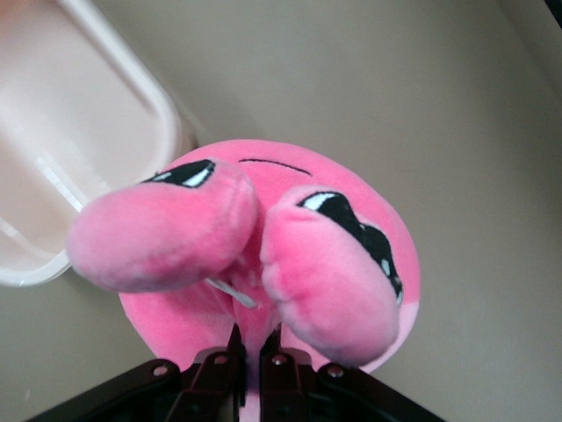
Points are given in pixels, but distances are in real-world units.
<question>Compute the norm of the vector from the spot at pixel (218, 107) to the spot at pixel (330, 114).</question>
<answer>around 140 mm</answer>
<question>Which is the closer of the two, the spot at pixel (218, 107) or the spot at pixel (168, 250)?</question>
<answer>the spot at pixel (168, 250)</answer>
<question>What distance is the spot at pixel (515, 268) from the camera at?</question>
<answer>around 428 mm</answer>
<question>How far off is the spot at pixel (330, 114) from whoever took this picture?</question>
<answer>around 419 mm</answer>
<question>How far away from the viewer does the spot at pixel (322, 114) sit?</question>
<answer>around 419 mm</answer>
